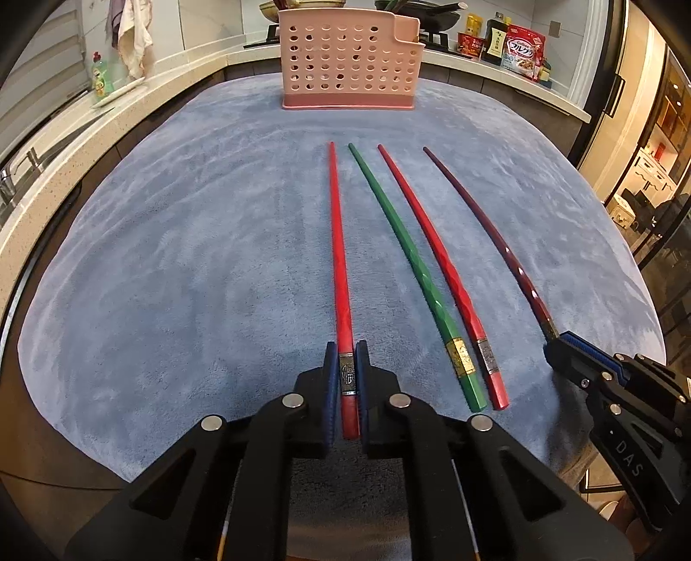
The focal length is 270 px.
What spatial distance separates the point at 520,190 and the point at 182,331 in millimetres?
307

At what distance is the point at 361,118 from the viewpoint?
0.279 metres

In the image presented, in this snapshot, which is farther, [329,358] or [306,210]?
[306,210]

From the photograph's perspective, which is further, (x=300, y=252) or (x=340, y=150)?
(x=340, y=150)

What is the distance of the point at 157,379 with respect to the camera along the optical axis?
0.108 meters

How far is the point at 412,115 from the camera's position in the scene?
29.9cm

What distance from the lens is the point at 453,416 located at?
10.8cm

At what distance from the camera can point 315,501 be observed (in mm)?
85

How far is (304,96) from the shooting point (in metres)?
0.281

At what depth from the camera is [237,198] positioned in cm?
18.3

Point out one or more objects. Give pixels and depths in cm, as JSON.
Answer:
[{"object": "red chopstick", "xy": [339, 263], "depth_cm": 15.3}, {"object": "green chopstick", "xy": [418, 269], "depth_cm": 15.0}, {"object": "blue-covered counter", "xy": [172, 258], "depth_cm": 15.0}, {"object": "pink holder", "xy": [347, 60], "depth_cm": 24.2}]

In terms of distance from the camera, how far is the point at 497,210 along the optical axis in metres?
0.195

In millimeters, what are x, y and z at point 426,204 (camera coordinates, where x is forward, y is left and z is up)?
(190, -61, 58)

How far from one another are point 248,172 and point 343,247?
0.116m

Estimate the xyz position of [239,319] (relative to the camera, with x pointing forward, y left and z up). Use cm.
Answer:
(13.1, 5.6, -2.1)

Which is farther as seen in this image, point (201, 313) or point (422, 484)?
point (201, 313)

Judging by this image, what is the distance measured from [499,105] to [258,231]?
0.572 metres

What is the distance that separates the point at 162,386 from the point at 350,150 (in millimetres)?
237
